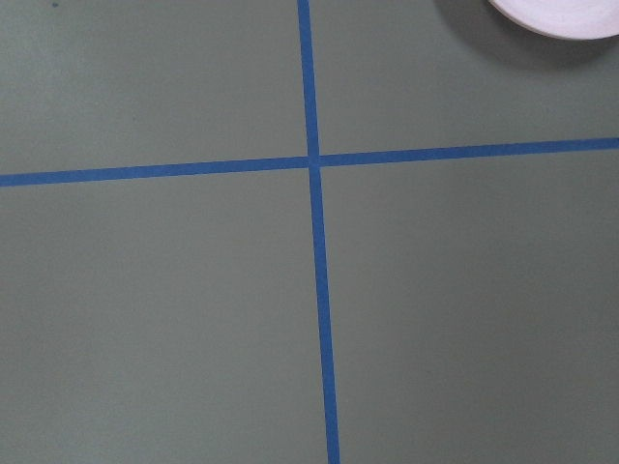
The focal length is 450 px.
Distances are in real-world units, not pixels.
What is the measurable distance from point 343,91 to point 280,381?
0.848 ft

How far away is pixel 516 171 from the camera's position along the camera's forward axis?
0.395 m

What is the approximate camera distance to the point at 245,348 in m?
0.385

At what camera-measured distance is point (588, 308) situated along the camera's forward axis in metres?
0.390

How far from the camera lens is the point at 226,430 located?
38.2 centimetres

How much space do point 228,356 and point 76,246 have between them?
0.532 feet

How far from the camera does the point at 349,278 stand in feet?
1.276

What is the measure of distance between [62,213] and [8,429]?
0.623 ft

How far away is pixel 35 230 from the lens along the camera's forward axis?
0.388 meters

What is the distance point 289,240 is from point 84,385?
0.214 m

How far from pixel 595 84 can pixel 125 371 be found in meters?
0.483

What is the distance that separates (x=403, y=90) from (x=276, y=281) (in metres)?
0.203

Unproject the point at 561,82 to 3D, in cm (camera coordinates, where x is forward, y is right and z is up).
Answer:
(39.9, 22.5, 13.5)

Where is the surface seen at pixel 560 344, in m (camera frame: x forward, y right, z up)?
(0.388, 0.218, -0.096)

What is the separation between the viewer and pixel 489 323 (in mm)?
389

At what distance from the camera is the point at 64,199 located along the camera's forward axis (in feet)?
1.277

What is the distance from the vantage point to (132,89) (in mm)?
394

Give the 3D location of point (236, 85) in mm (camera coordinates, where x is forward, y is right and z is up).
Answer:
(396, -64, 131)
